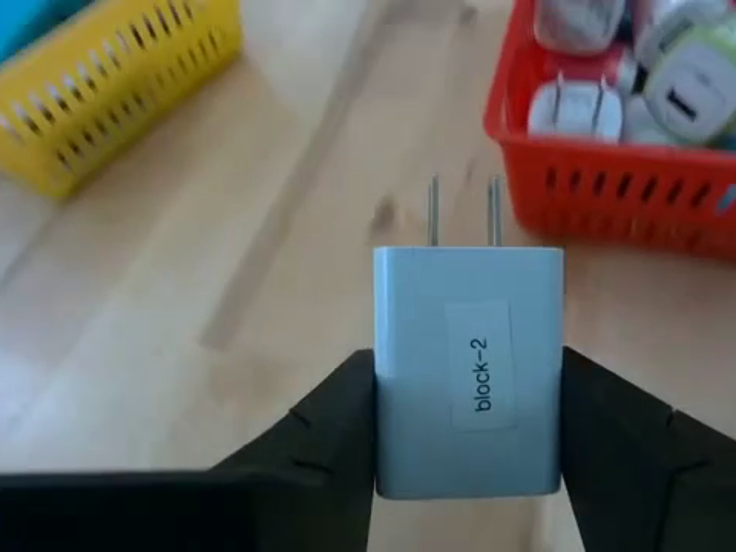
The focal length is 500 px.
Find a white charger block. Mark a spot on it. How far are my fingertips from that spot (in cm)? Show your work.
Where the fingertips would meet: pixel (470, 367), depth: about 11.0 cm
White charger block: pixel (581, 109), depth: about 15.5 cm
Ahead = object depth - fingertip depth = 15.5 - 11.0 = 4.5 cm
Right of the fingertips: about 3.9 cm
Down from the fingertips: about -7.3 cm
Distance = sqrt(ahead^2 + right^2 + down^2) = sqrt(4.5^2 + 3.9^2 + (-7.3)^2) = 9.4 cm
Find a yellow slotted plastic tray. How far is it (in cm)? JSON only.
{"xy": [54, 112], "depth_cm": 19.7}
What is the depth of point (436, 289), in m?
0.087
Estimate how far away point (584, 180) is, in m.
0.139
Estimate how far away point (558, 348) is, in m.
0.090
